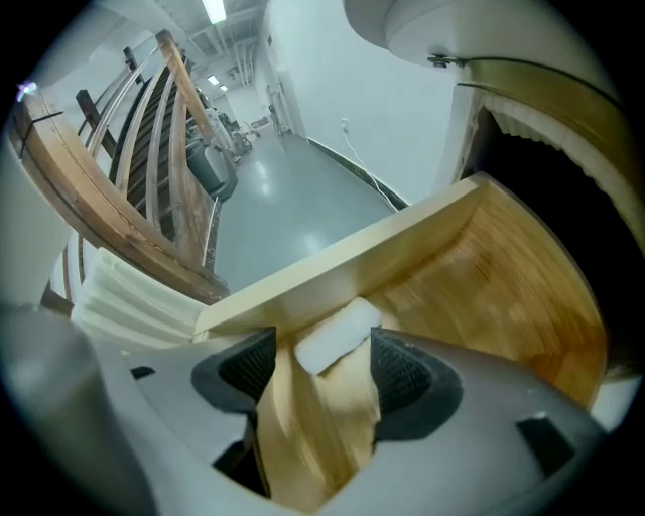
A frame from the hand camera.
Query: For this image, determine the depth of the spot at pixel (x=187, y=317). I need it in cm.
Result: 7.7 cm
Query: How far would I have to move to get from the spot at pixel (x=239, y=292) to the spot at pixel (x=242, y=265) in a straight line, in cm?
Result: 94.2 cm
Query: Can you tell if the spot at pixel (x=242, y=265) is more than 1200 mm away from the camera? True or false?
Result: false
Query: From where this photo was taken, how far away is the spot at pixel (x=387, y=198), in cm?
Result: 91.6 cm
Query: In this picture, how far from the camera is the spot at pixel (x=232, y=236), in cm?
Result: 109.1 cm
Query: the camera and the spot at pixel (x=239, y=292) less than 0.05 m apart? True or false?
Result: false
